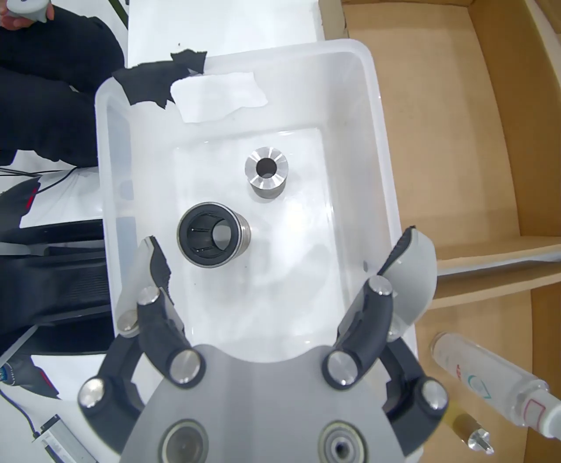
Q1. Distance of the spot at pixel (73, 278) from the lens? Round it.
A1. 51 centimetres

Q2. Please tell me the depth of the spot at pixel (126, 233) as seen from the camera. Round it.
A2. 16 centimetres

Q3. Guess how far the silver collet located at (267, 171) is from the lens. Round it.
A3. 19 centimetres

